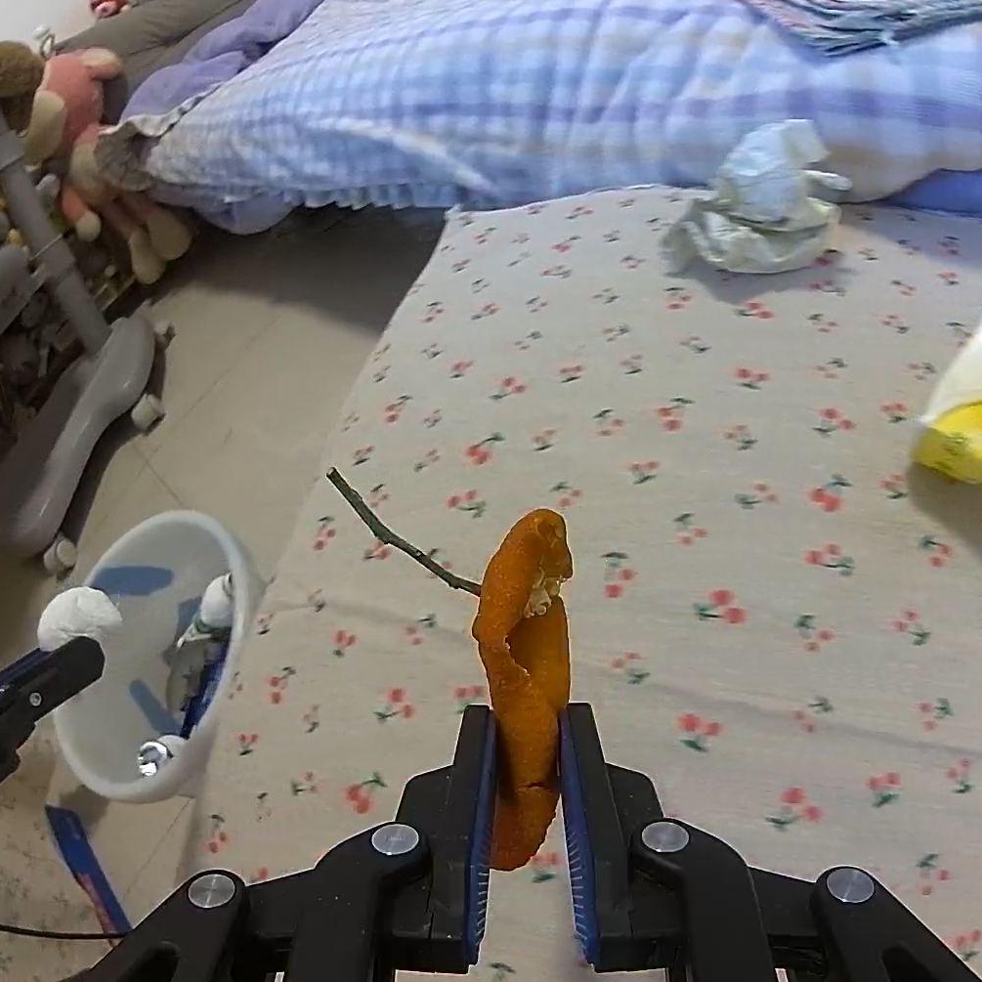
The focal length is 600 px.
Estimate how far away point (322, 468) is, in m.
0.31
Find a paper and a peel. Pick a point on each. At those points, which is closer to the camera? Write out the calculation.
Paper: at (760, 206), depth ≈ 23.9 cm
Peel: at (526, 656), depth ≈ 11.7 cm
Comparison: 11.7 < 23.9
Closer: peel
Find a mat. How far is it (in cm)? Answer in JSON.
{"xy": [819, 665], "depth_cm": 18.7}
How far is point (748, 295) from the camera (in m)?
0.27
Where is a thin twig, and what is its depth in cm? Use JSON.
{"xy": [396, 540], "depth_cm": 26.4}
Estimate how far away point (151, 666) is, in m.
0.40
